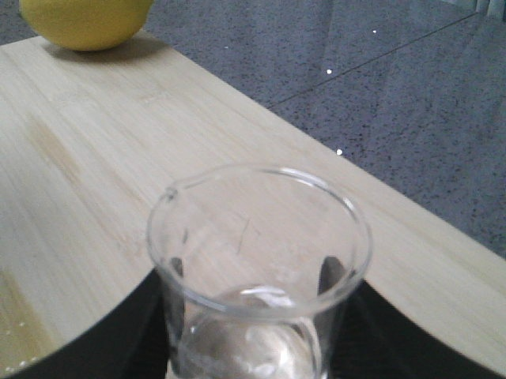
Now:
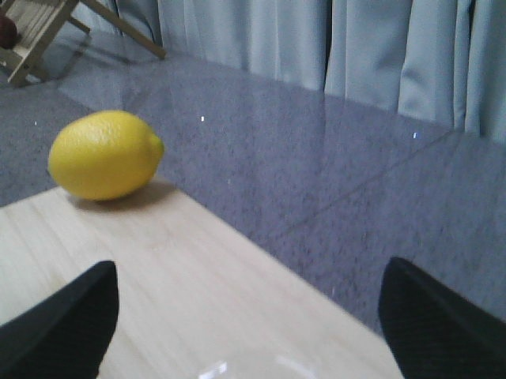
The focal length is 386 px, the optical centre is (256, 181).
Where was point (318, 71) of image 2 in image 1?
out of view
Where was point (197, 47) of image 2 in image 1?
out of view
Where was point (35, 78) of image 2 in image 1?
out of view
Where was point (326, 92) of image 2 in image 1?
out of view
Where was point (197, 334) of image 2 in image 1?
[193, 177]
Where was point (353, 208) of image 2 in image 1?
[363, 80]
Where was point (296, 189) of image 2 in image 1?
[301, 59]
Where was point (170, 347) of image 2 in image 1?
[164, 187]
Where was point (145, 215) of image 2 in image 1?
[132, 68]
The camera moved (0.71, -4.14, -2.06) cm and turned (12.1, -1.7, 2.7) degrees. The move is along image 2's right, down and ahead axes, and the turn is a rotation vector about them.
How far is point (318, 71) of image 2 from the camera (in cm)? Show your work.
Same point in image 1: out of view, so can't triangulate
Depth: about 59.9 cm
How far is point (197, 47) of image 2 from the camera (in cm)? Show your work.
Same point in image 1: out of view, so can't triangulate
Depth: about 81.2 cm
